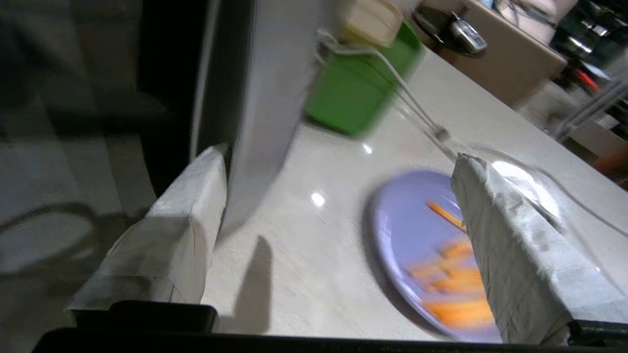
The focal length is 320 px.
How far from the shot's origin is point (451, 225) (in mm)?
341

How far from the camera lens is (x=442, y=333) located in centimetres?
27.0

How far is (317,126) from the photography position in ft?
1.223

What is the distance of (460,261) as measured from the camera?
0.315 metres

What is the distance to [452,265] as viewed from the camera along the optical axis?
0.308 meters

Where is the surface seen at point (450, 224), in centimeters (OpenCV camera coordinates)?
(14.5, 5.1, 34.1)

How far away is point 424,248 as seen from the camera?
12.22 inches

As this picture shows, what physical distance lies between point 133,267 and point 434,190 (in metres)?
0.337

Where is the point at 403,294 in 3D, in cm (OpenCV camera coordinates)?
(7.4, 9.8, 26.5)

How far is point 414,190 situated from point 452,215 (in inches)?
1.95

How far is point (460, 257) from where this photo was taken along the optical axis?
319mm

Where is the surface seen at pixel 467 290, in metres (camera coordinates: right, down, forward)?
(0.143, 0.106, 0.296)

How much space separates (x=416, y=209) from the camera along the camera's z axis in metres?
0.337

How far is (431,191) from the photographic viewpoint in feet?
1.169
